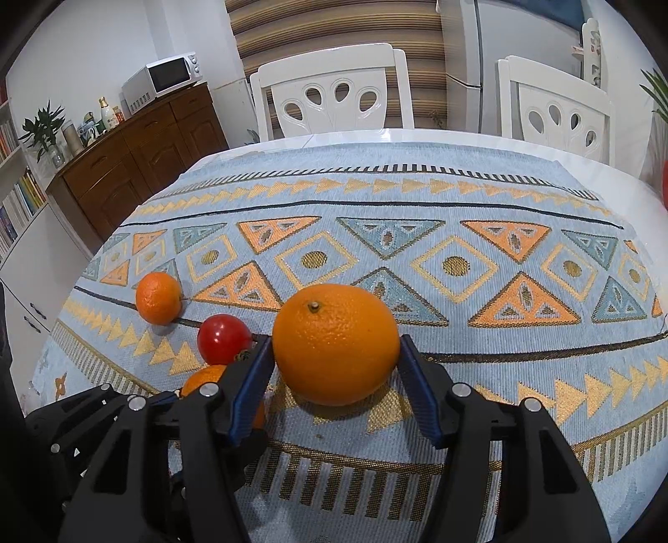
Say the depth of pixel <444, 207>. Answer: From where the picture was taken, pixel <444, 207> is about 19.7 centimeters away.
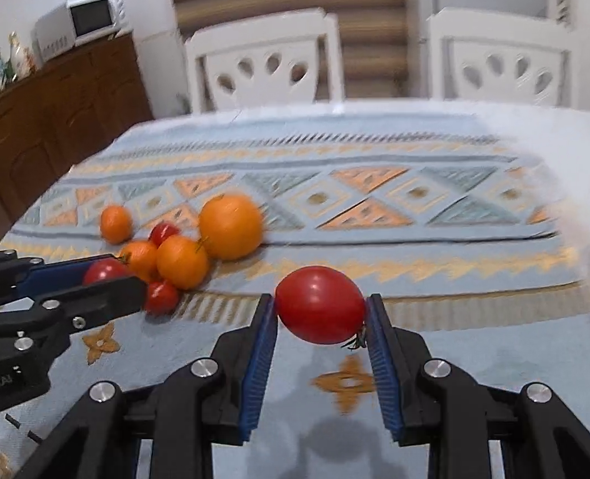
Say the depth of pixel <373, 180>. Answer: From where the picture was taken, pixel <373, 180> is about 34.8 centimeters away.
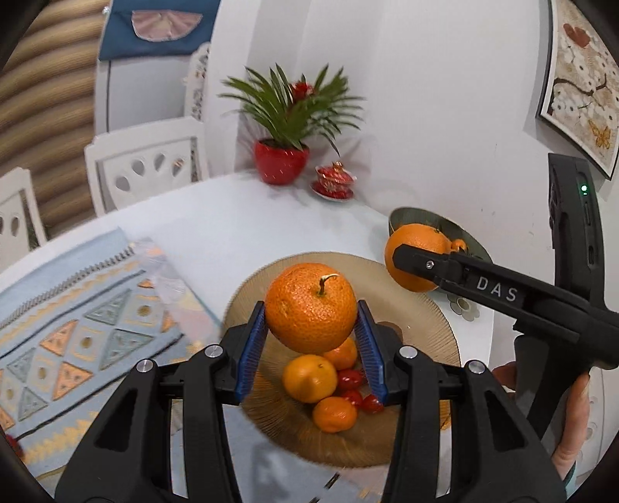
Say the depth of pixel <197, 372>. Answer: From where the picture was taken, pixel <197, 372> is about 6.4 centimeters away.
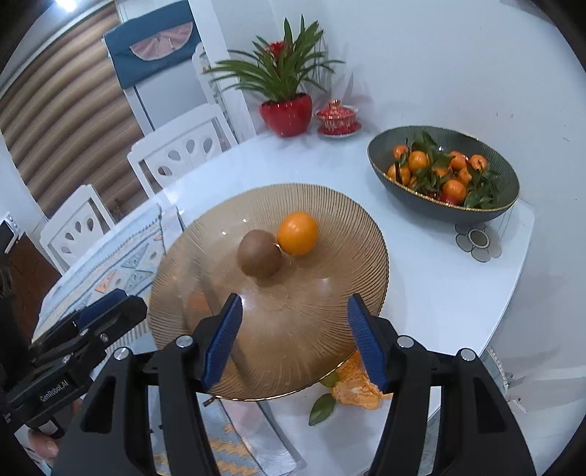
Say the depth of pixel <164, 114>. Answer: From where the picture was taken, pixel <164, 114> is about 88.8 centimeters away.
